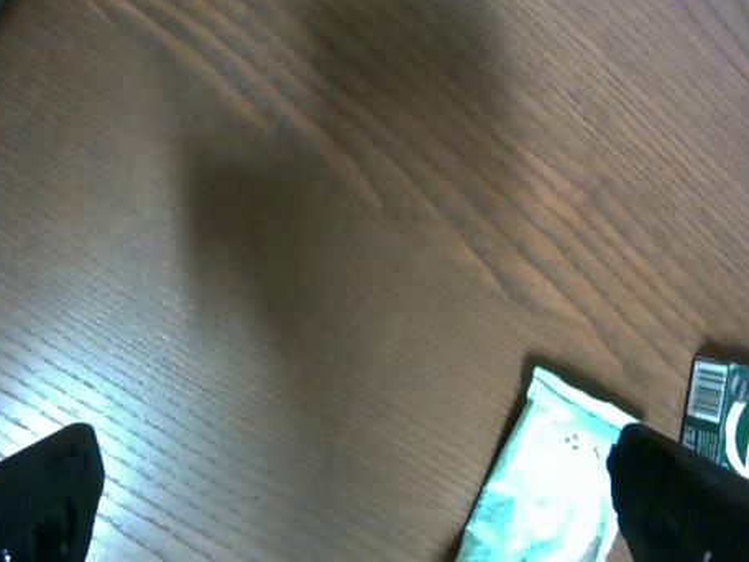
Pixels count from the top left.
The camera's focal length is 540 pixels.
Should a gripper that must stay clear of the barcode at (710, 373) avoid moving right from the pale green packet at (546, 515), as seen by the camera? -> Yes
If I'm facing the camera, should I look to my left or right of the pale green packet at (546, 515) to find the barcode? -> Left
